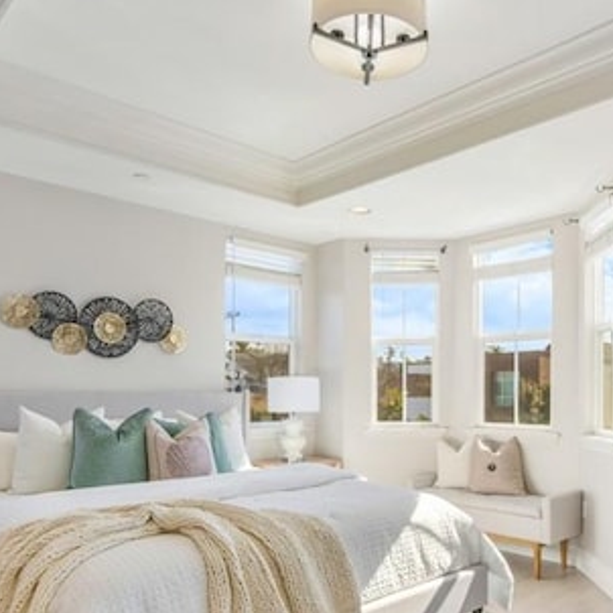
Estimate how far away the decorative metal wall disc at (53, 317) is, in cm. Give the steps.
Opposite edges: (48, 290), (48, 340)
Actual size ≈ 30.1 cm
Apparent size = 340 - 290 = 50 px
Focal length ≈ 630 px
Depth = focal length × actual size / apparent size = 630 × 30.1 / 50 = 379.3 cm
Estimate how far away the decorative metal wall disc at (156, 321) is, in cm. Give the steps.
Opposite edges: (153, 298), (153, 343)
Actual size ≈ 30.6 cm
Apparent size = 343 - 298 = 45 px
Depth = focal length × actual size / apparent size = 630 × 30.6 / 45 = 428.4 cm
